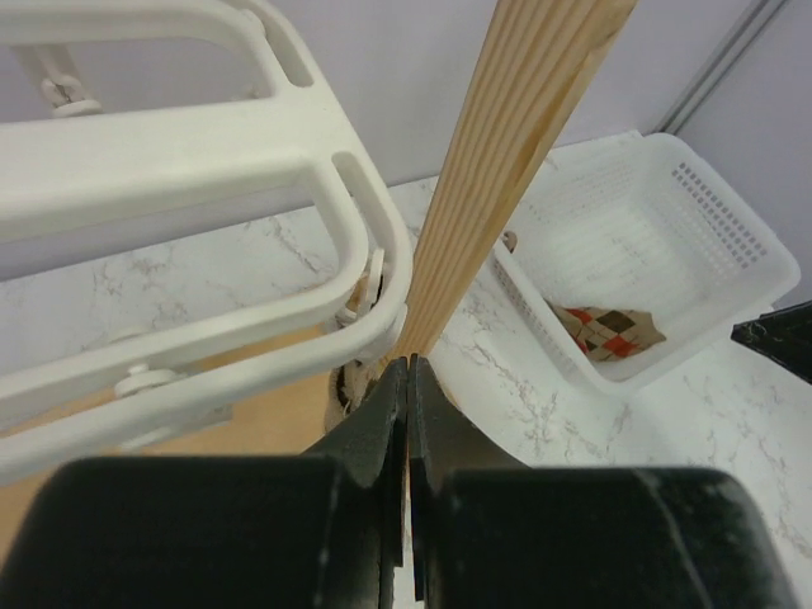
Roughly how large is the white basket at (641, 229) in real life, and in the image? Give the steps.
Physical size ≈ 27.0 cm
Opposite edges: (577, 165), (700, 350)
Size in the image = √((700 − 577)² + (350 − 165)²) = 222 px
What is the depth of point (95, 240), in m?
0.572
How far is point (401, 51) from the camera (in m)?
0.512
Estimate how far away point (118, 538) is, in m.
0.031
